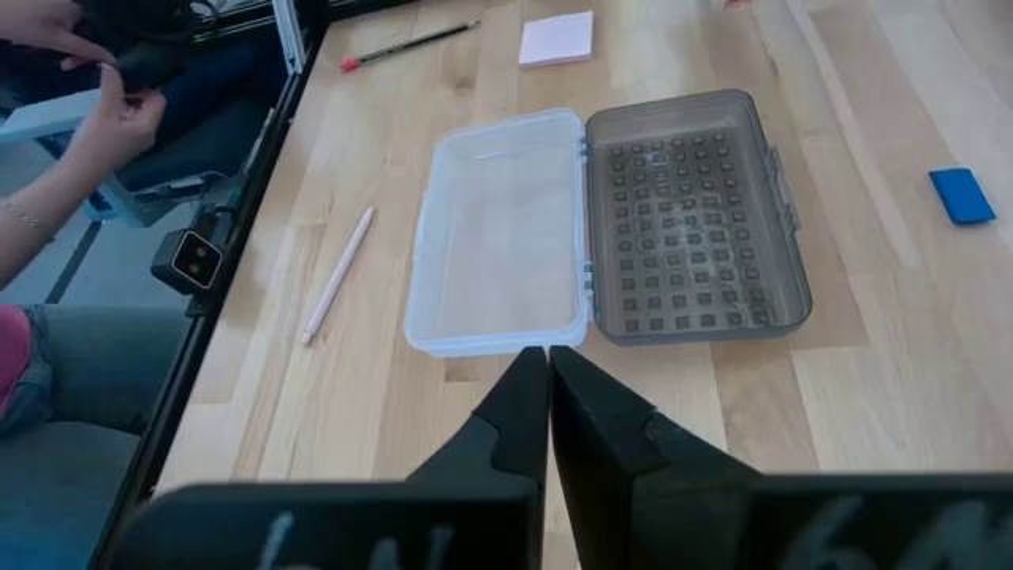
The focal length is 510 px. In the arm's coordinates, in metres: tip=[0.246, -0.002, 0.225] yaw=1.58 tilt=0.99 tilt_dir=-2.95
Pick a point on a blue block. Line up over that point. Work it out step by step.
Blue block: pixel (966, 203)
Going straight down, the gripper lands at: (635, 542)
Gap right in the image ~ 0.257 m
Gap up in the image ~ 0.207 m
Image right, in the arm's axes = (cos(yaw), sin(yaw)) = (cos(1.58), sin(1.58)) = (-0.009, 1.000)
Image up, in the arm's axes = (-sin(yaw), cos(yaw)) = (-1.000, -0.009)
Move = gap right * image right + gap up * image up = 0.257 * (-0.009, 1.000) + 0.207 * (-1.000, -0.009) = (-0.209, 0.255) m
New position = tip + move = (0.246, -0.002) + (-0.209, 0.255) = (0.037, 0.253) m
Length of the move = sqrt((-0.209)**2 + 0.255**2) = 0.330 m
Already lined up (within 0.02 m)? 0.330 >= 0.02, so no
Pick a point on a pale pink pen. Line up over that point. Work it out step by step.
Pale pink pen: pixel (311, 330)
Going straight down, the gripper lands at: (635, 542)
Gap right in the image ~ -0.245 m
Gap up in the image ~ 0.169 m
Image right, in the arm's axes = (cos(yaw), sin(yaw)) = (cos(1.58), sin(1.58)) = (-0.009, 1.000)
Image up, in the arm's axes = (-sin(yaw), cos(yaw)) = (-1.000, -0.009)
Move = gap right * image right + gap up * image up = -0.245 * (-0.009, 1.000) + 0.169 * (-1.000, -0.009) = (-0.167, -0.247) m
New position = tip + move = (0.246, -0.002) + (-0.167, -0.247) = (0.079, -0.249) m
Length of the move = sqrt((-0.167)**2 + (-0.247)**2) = 0.298 m
Already lined up (within 0.02 m)? 0.298 >= 0.02, so no
